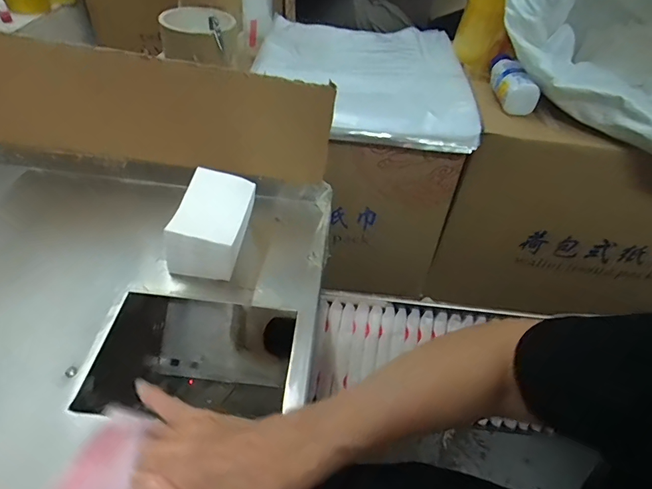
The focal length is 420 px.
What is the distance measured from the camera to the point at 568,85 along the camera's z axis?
551 mm

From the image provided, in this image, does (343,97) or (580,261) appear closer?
(343,97)

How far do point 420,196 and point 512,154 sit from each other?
0.144m

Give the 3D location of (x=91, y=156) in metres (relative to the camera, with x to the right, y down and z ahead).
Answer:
(-0.296, -0.111, 0.536)

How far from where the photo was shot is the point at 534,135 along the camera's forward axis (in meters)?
0.586

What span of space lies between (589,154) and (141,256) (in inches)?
23.47

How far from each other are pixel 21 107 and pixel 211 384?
39.6cm

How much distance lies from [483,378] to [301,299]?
0.642ft

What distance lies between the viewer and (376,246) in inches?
29.45

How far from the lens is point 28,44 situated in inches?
17.41

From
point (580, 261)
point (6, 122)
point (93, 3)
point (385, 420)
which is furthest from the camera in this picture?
point (93, 3)

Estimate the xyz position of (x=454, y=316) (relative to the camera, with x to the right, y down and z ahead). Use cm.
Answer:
(14.6, 8.2, 48.2)

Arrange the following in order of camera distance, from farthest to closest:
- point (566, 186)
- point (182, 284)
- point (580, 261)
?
point (580, 261)
point (566, 186)
point (182, 284)

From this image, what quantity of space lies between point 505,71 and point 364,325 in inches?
17.01

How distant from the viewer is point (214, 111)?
0.478 m

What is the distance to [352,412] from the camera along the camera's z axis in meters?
0.326

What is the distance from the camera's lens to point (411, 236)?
735mm

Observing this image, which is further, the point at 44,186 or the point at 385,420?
the point at 44,186

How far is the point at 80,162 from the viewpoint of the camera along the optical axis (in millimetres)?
539

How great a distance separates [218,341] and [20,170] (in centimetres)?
34.1

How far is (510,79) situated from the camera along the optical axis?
1.966 ft

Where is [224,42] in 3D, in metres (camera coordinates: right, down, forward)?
(-0.134, -0.265, 0.557)

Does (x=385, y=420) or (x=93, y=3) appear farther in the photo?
(x=93, y=3)
